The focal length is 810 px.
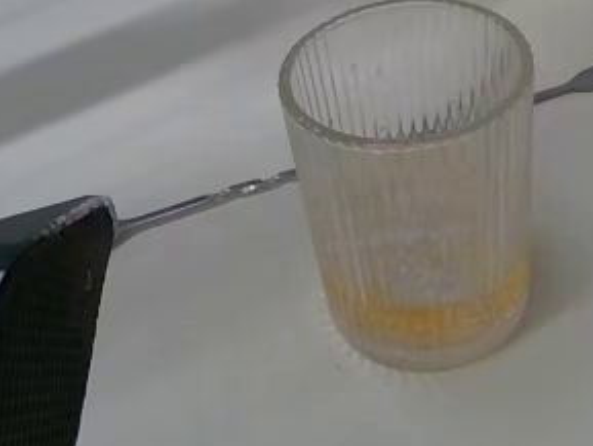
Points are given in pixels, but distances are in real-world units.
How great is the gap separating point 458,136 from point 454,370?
0.09m

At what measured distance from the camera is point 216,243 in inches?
12.06

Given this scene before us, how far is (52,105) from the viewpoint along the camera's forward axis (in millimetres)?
388

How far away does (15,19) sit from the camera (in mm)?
455

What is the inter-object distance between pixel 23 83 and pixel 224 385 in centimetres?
22.3

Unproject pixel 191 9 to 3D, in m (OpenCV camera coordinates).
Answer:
(-0.057, -0.117, 0.432)

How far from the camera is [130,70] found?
0.40 m

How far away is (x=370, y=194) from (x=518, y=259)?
0.189 ft

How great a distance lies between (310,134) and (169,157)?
154mm

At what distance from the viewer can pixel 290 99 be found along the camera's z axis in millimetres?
213

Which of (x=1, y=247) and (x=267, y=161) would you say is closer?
(x=1, y=247)

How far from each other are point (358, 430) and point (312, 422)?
14 millimetres

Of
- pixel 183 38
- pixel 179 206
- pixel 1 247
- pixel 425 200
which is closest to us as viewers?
pixel 1 247

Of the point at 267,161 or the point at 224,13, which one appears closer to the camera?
the point at 267,161

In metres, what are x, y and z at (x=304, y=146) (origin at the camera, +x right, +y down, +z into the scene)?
(0.002, -0.020, 0.211)

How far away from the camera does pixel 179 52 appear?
40.5 cm

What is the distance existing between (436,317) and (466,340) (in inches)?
0.64

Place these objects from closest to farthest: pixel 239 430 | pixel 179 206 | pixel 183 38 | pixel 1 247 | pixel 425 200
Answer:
pixel 1 247 < pixel 425 200 < pixel 239 430 < pixel 179 206 < pixel 183 38

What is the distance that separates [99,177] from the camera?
34.5cm

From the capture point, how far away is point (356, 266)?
0.23 metres

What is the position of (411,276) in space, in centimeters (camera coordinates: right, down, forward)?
(3.2, 1.4, 22.4)

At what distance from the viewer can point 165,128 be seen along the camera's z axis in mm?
362

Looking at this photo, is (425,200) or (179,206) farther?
(179,206)
